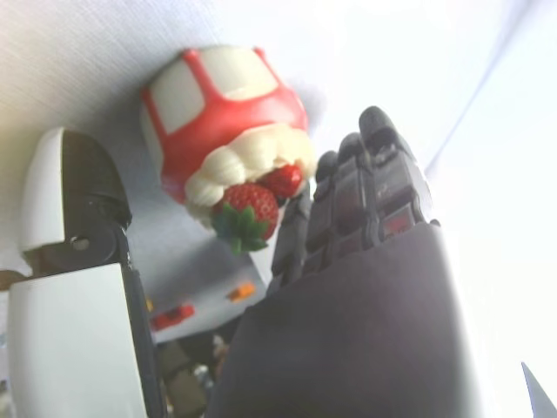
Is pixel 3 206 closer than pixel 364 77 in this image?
Yes

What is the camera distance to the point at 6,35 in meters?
0.07

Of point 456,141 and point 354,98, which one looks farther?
point 456,141

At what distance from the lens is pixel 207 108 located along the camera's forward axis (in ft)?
0.31

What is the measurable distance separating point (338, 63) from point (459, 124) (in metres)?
0.23

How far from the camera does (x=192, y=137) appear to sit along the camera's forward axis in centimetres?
9.6

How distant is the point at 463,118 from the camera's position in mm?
310

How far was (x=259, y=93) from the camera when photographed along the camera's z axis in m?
0.10

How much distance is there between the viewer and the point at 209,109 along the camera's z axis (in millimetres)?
96

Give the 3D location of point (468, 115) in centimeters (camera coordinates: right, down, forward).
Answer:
(17.9, -11.2, 30.0)

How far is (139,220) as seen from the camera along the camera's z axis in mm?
181

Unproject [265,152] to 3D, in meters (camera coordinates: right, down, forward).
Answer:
(-0.011, -0.023, 0.096)

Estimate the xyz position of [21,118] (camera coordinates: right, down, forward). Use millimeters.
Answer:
(-93, -35, 94)

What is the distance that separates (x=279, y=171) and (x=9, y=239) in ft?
0.46

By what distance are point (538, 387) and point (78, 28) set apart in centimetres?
72.7

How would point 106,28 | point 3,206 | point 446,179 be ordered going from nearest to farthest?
point 106,28 < point 3,206 < point 446,179

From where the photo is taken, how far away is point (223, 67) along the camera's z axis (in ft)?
0.34

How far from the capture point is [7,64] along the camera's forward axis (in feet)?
0.27

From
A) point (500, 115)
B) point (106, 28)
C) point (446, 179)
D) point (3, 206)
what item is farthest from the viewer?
point (446, 179)

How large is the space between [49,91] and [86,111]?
1.3 cm

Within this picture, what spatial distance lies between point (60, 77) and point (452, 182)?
421 mm

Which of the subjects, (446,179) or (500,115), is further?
(446,179)

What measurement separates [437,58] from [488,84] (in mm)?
100
